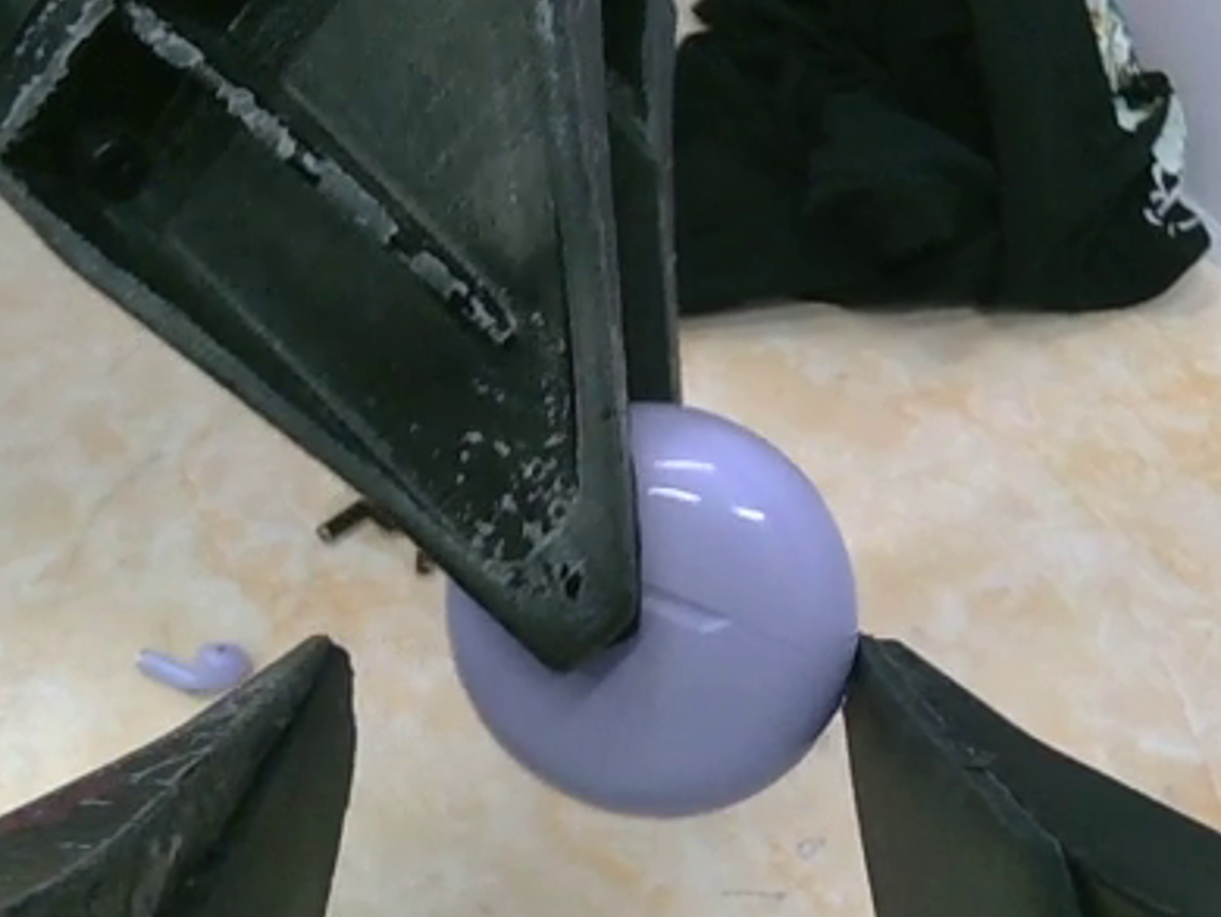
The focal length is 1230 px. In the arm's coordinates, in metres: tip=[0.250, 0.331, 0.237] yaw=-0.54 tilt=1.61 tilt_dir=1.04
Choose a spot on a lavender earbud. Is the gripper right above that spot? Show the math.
Lavender earbud: at (173, 674)
Going straight down, the gripper lands at: (610, 664)
Gap right in the image ≈ -0.099 m
Gap up in the image ≈ 0.130 m
Image right, in the arm's axes = (cos(yaw), sin(yaw)) = (cos(-0.54), sin(-0.54)) = (0.858, -0.514)
Image up, in the arm's axes = (-sin(yaw), cos(yaw)) = (0.514, 0.858)
Move = gap right × image right + gap up × image up = -0.099 × (0.858, -0.514) + 0.130 × (0.514, 0.858) = (-0.018, 0.162) m
Goal = tip + move = (0.250, 0.331) + (-0.018, 0.162) = (0.232, 0.493) m
Length of the move = √((-0.018)² + 0.162²) = 0.163 m
Lined up (within 0.02 m)? 0.163 ≥ 0.02, so no
